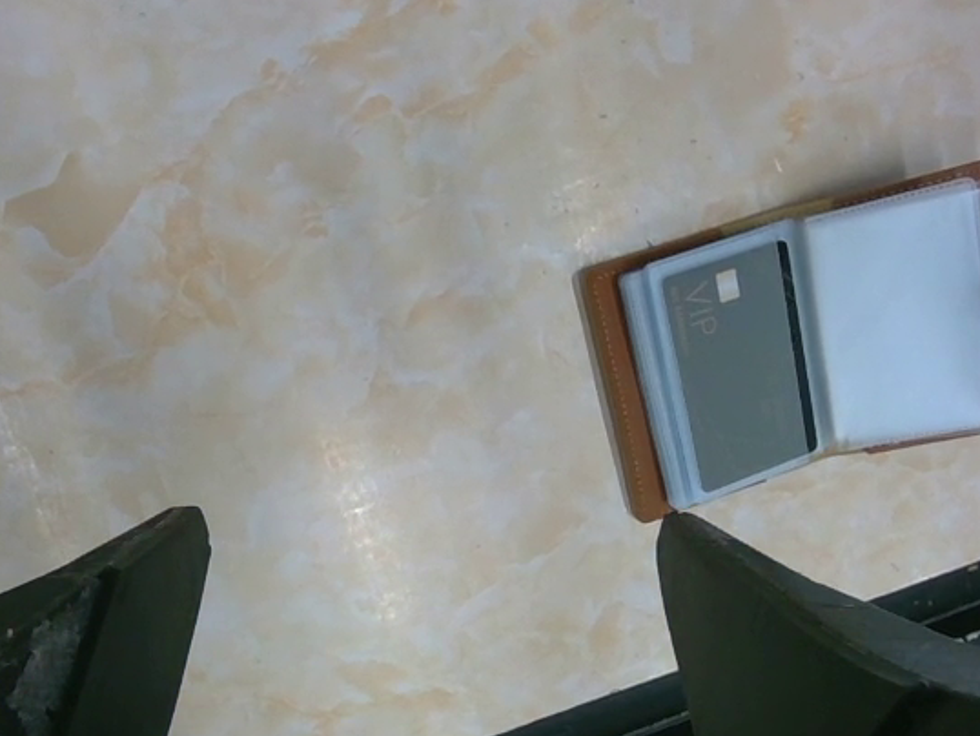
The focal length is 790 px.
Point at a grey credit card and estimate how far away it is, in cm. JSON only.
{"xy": [733, 305], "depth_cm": 29.1}
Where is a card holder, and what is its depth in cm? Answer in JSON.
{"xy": [898, 345], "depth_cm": 29.5}
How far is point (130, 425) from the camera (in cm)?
27.6
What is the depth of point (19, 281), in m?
0.26
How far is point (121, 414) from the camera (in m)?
0.28
